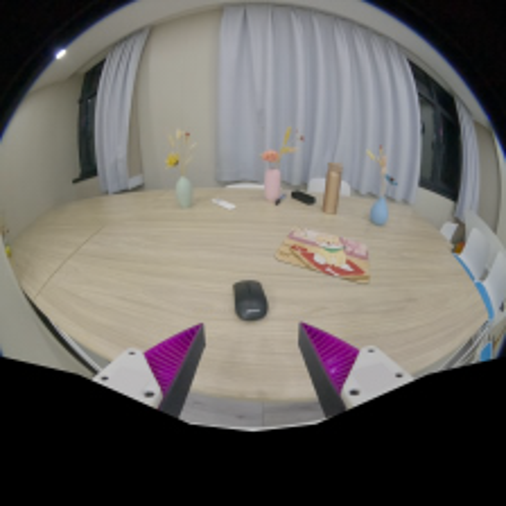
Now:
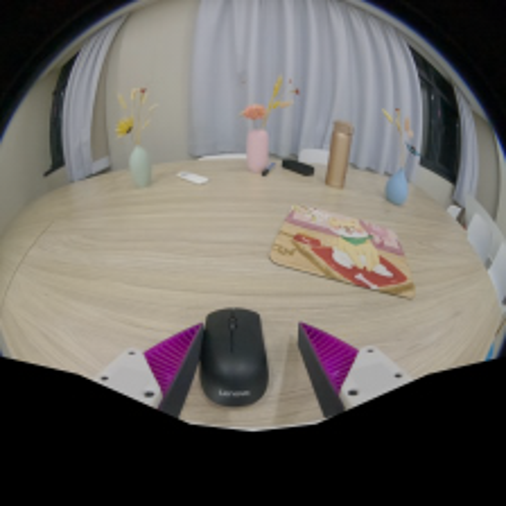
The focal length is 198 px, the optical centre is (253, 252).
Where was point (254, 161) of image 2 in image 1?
[269, 193]
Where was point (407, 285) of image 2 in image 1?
[364, 276]
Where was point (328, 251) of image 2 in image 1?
[311, 255]
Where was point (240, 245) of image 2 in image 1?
[258, 249]
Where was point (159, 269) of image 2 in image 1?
[210, 260]
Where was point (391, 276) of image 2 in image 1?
[352, 270]
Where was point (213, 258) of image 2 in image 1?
[242, 256]
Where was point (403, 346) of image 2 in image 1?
[352, 308]
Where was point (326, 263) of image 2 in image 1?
[308, 261]
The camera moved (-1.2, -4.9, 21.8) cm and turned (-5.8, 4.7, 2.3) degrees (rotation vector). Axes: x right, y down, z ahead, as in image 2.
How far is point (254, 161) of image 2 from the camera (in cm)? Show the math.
In image 1: (269, 193)
Lens distortion: too large to triangulate
Estimated depth ≈ 59.5 cm
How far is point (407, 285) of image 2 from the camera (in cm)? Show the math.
In image 1: (364, 276)
Lens distortion: too large to triangulate
Estimated depth ≈ 24.7 cm
